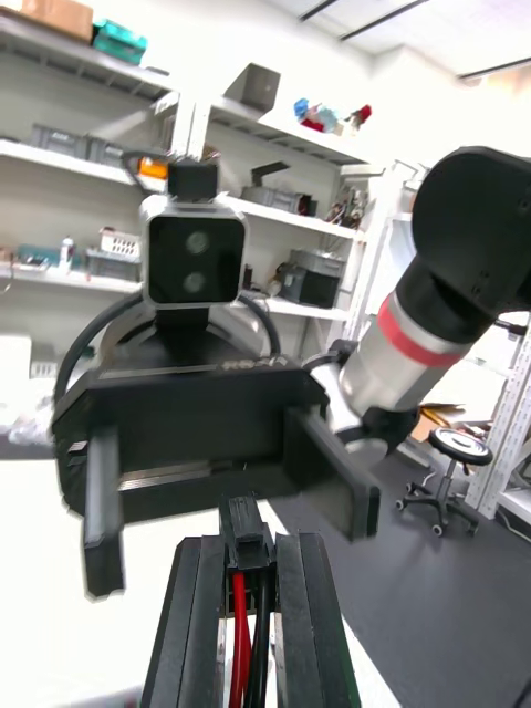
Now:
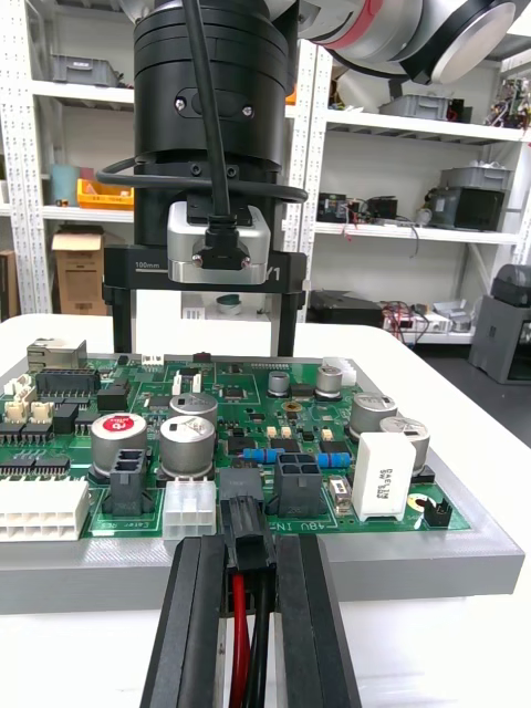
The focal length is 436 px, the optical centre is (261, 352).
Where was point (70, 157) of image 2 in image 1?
out of view
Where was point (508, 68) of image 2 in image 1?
[346, 172]
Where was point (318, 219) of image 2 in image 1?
hidden
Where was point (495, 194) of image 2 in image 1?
[332, 278]
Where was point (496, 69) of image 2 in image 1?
[337, 171]
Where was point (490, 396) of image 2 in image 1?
hidden
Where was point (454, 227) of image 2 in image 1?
[298, 301]
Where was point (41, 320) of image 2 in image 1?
out of view
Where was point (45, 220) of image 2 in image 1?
out of view
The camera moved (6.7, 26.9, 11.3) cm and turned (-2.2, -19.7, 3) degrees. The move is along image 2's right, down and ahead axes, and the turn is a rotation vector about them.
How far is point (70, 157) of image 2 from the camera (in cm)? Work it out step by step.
Match in image 1: out of view, so can't triangulate
Estimated depth ≈ 247.7 cm
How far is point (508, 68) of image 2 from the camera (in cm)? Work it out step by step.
Match in image 1: (346, 172)
Lens distortion: too large to triangulate
Estimated depth ≈ 276.3 cm
